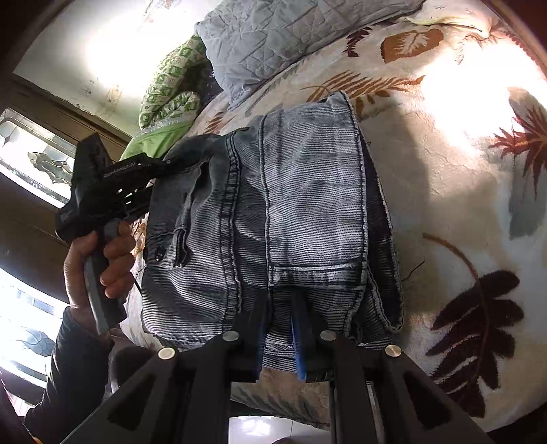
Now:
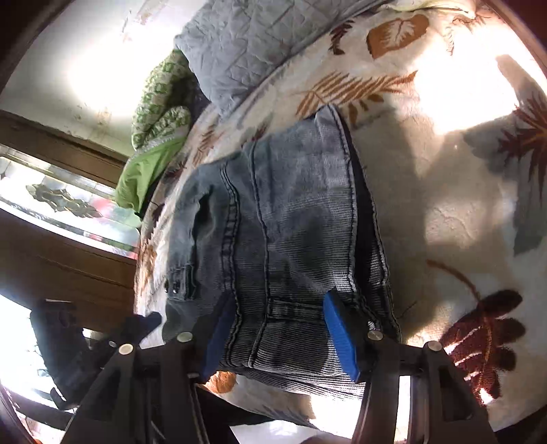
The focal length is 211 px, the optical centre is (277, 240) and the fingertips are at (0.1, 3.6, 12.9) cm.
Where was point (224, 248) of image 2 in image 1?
[223, 210]
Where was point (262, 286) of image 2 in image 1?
[263, 251]
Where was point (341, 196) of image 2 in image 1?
[350, 160]
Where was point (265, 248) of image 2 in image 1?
[266, 212]
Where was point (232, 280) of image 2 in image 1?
[231, 244]
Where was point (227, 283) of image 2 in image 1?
[223, 247]
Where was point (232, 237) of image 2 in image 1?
[232, 200]
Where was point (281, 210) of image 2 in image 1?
[288, 172]
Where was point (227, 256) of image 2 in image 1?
[226, 218]
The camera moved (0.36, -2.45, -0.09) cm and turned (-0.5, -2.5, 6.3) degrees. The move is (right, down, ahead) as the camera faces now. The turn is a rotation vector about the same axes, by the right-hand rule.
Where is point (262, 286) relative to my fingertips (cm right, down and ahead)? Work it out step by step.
Match in image 1: (263, 251)
Lens distortion: small
Without the rotation = (263, 251) rotated by (0.5, 2.5, -6.3) degrees = (273, 250)
Shift in y = 250 - 286 = -36 px
Pixels from centre = 250 - 240 = 10 px
Depth = (focal length × move down - pixels from centre × move ahead) / shift = (211 × (-2.45) - 10 × (-0.09)) / (-36) = (-516.95 - (-0.9)) / (-36) = -516.05 / (-36) = 14.3 cm
Right of the camera = (x - centre x) × depth / focal length = (262 - 277) × 14.3 / 211 = -1.0 cm
Down from the camera = (y - centre y) × depth / focal length = (286 - 240) × 14.3 / 211 = 3.1 cm
From the fingertips = (right, down, depth) - fingertips = (-1.0, 3.1, 14.3) - (0.1, 3.6, 12.9) = (-1.1, -0.5, 1.4) cm
Between the fingers? maybe
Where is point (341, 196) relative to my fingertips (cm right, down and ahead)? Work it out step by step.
Match in image 1: (350, 160)
Lens distortion: too large to triangulate
Depth ≈ 11.8 cm
Right of the camera ≈ 3.8 cm
Down from the camera ≈ -2.6 cm
From the fingertips = (right, down, depth) - fingertips = (3.8, -2.6, 11.8) - (0.1, 3.6, 12.9) = (3.7, -6.2, -1.1) cm
Between the fingers? no
